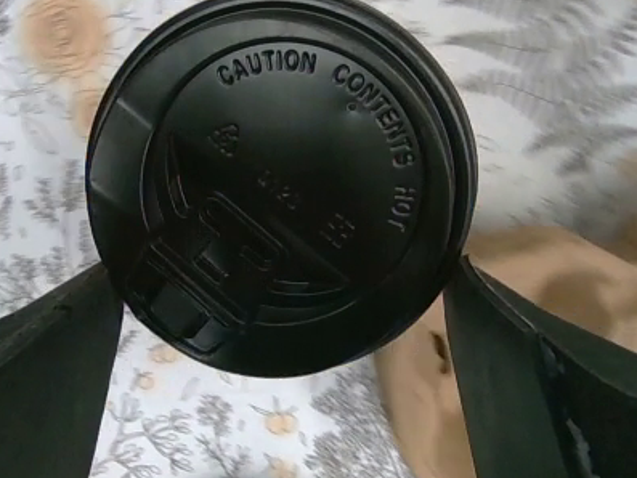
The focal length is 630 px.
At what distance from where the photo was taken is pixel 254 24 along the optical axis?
12.2 cm

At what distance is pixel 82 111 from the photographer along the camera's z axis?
0.288m

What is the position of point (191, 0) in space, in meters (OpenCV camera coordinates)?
(-0.058, -0.109, 0.279)

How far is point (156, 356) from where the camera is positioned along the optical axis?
31.7cm

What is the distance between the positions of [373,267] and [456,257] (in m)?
0.019

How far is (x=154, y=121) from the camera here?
0.128 m

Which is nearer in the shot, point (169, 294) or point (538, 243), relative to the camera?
point (169, 294)

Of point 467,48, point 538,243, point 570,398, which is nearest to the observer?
point 570,398

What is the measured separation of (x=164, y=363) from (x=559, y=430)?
0.843ft

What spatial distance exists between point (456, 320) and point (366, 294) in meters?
0.021

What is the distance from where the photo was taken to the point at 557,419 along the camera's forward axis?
0.090m

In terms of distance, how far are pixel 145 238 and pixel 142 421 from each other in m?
0.217

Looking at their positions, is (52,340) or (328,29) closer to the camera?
(52,340)

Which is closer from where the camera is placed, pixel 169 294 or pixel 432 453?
pixel 169 294

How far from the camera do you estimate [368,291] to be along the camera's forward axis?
0.139 m

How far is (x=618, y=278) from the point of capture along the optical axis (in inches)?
9.55

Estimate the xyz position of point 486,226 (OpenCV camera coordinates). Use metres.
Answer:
(0.082, -0.006, 0.310)

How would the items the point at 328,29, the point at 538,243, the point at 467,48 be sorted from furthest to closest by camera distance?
1. the point at 467,48
2. the point at 538,243
3. the point at 328,29

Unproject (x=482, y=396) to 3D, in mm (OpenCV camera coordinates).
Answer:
(31, 30, 124)

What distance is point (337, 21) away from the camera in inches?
4.86

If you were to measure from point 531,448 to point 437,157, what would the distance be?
0.188 ft

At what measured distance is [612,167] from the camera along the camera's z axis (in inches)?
12.04

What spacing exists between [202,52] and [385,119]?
3.9 centimetres
